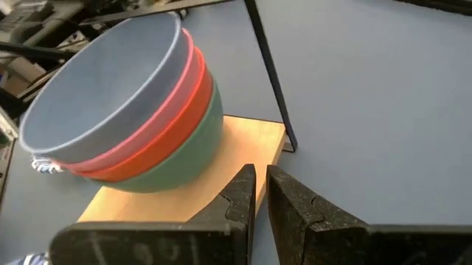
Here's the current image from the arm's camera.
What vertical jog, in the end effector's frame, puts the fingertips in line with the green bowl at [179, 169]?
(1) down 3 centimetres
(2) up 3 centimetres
1

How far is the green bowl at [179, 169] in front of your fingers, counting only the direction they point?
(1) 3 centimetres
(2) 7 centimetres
2

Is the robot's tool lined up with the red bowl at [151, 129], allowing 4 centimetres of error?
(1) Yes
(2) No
2

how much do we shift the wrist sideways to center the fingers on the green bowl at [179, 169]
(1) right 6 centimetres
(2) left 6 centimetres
2

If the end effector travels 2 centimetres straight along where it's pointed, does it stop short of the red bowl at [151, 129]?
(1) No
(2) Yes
2

